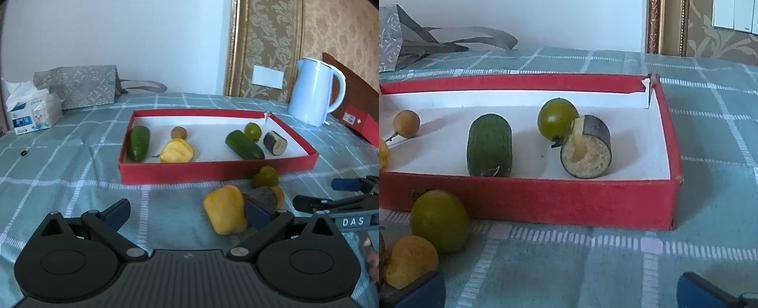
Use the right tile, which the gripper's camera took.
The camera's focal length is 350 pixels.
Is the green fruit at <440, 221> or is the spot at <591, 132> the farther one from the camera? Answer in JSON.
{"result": "spot at <591, 132>"}

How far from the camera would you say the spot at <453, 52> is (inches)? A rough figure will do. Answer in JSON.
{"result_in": 25}

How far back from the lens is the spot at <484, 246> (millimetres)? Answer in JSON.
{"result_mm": 194}

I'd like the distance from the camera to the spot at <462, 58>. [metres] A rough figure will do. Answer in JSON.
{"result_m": 0.60}

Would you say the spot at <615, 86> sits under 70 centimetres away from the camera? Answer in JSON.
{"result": true}

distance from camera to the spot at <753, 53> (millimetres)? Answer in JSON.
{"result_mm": 648}

